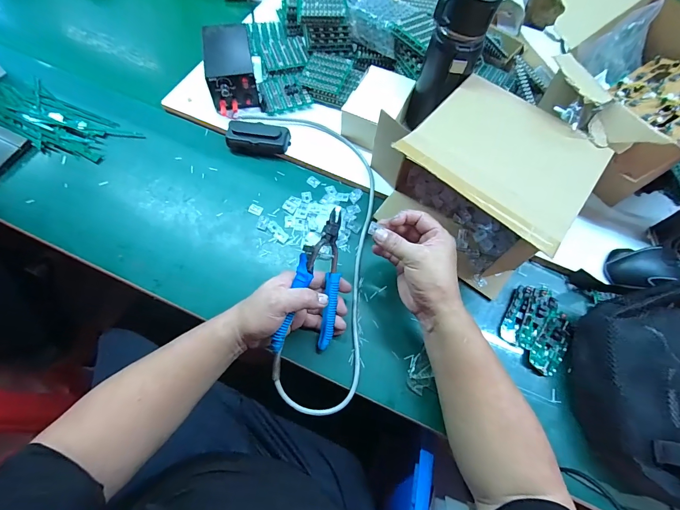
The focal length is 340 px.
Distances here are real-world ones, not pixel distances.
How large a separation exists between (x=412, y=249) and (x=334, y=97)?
0.388 m

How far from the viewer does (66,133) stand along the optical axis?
23.08 inches

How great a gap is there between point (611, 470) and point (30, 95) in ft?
3.513

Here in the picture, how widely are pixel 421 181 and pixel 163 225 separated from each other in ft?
1.385

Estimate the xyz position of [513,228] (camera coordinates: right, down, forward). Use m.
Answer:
(0.197, -0.030, 0.383)

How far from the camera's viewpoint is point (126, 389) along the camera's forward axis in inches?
14.06

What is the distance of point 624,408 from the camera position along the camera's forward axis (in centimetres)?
39.3

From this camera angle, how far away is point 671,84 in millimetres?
498

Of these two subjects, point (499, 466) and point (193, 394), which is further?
point (193, 394)

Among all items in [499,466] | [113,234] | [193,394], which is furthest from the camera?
[113,234]

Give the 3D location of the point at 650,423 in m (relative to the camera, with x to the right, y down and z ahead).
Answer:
(0.357, 0.194, 0.388)

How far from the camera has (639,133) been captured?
440mm

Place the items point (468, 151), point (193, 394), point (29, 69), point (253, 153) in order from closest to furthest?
point (193, 394) < point (468, 151) < point (253, 153) < point (29, 69)

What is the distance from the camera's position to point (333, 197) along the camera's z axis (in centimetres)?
55.8

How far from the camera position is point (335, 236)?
444 mm

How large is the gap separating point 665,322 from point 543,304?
0.134 meters

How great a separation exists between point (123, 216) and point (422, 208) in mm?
477

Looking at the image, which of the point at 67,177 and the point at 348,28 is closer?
the point at 67,177

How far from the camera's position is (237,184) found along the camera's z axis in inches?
22.53

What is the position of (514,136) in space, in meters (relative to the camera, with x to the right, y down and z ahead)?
(0.245, -0.167, 0.475)

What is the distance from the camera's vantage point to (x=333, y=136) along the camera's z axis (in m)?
0.608

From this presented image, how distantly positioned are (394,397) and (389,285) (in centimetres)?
15.5

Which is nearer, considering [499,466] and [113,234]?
[499,466]
